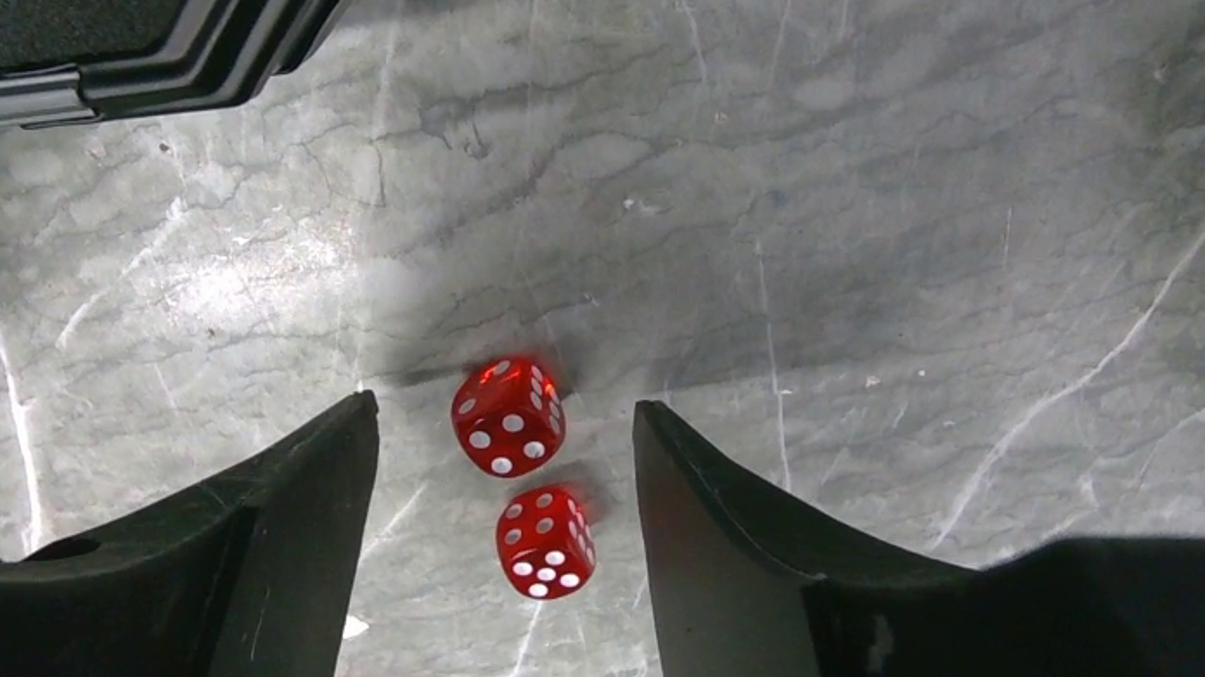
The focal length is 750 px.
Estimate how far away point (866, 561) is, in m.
0.069
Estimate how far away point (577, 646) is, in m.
0.203
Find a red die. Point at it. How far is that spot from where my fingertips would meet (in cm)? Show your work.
Where the fingertips would meet: at (502, 411), depth ~ 14.9 cm
Red die: at (504, 406), depth ~ 14.3 cm
Ahead = object depth - fingertip depth = 14.3 - 14.9 = -0.6 cm
Right of the fingertips ~ 0.1 cm
Down from the fingertips ~ -0.2 cm
Total distance = sqrt(ahead**2 + right**2 + down**2) = sqrt((-0.6)**2 + 0.1**2 + (-0.2)**2) = 0.6 cm
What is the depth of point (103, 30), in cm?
7.5
